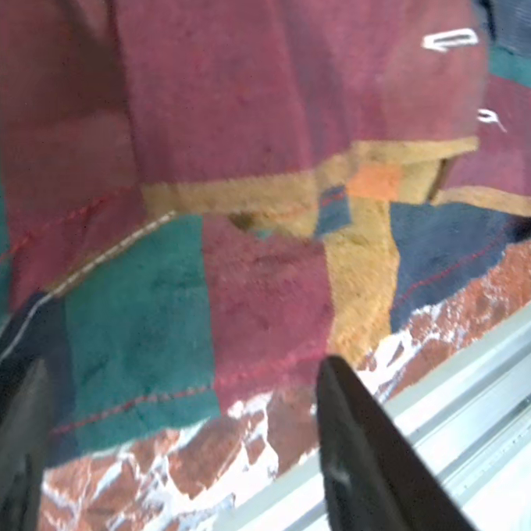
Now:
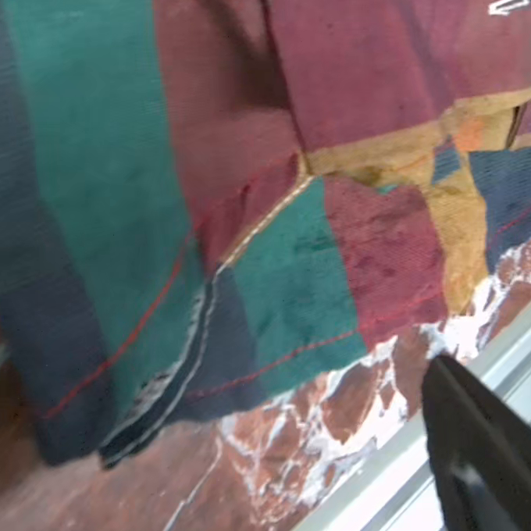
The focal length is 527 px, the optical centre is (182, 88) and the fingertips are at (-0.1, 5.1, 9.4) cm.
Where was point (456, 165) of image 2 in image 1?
[346, 220]
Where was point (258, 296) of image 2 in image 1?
[93, 334]
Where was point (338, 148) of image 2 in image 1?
[181, 187]
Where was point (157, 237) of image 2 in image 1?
out of view
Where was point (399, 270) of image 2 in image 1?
[275, 323]
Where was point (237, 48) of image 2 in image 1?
[82, 42]
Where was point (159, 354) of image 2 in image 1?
out of view
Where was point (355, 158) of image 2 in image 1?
[201, 202]
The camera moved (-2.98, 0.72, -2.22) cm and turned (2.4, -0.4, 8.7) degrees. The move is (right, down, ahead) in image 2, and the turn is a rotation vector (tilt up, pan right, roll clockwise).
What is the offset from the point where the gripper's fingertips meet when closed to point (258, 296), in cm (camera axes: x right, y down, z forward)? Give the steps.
Same point in image 1: (93, 334)
Lens distortion: small
Corrected for the turn = (93, 334) rotated by (-2.4, 0.4, -8.7) degrees = (136, 372)
Parallax in x = 136 - 258 = -122 px
Pixels from centre = 136 - 182 = -46 px
Depth = (focal length × move right - pixels from centre × move ahead) / parallax = (527 × (-2.98) - (-46) × (-2.22)) / (-122) = (-1570.46 - 102.12) / (-122) = -1672.58 / (-122) = 13.7 cm
Right of the camera ≈ 2.0 cm
Down from the camera ≈ 5.0 cm
Offset = (right, down, depth) - fingertips = (2.0, 5.0, 13.7) - (-0.1, 5.1, 9.4) = (2.1, -0.1, 4.3) cm
If I closed now, would that point be between the fingertips? no
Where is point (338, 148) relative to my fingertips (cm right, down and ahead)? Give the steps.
Same point in image 1: (181, 187)
Lens distortion: small
Corrected for the turn = (181, 187) rotated by (-2.4, 0.4, -8.7) degrees = (201, 209)
Parallax in x = 201 - 338 = -137 px
Pixels from centre = 201 - 182 = 19 px
Depth = (focal length × move right - pixels from centre × move ahead) / parallax = (527 × (-2.98) - 19 × (-2.22)) / (-137) = (-1570.46 - (-42.18)) / (-137) = -1528.28 / (-137) = 11.2 cm
Right of the camera = (x - centre x) × depth / focal length = (338 - 182) × 11.2 / 527 = 3.3 cm
Down from the camera = (y - centre y) × depth / focal length = (148 - 88) × 11.2 / 527 = 1.3 cm
Offset = (right, down, depth) - fingertips = (3.3, 1.3, 11.2) - (-0.1, 5.1, 9.4) = (3.4, -3.8, 1.8) cm
If I closed now, would that point be between the fingertips? no
